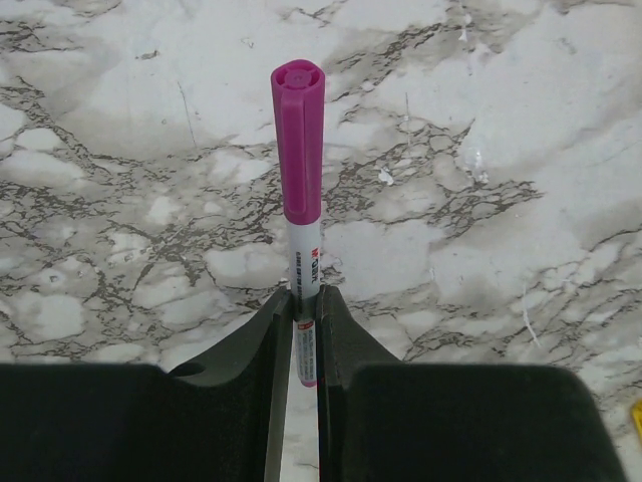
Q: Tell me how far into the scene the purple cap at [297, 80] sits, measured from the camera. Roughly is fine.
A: 9 cm
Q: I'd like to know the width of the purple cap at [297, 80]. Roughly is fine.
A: 1 cm
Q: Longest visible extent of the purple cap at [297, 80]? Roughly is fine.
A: 4 cm
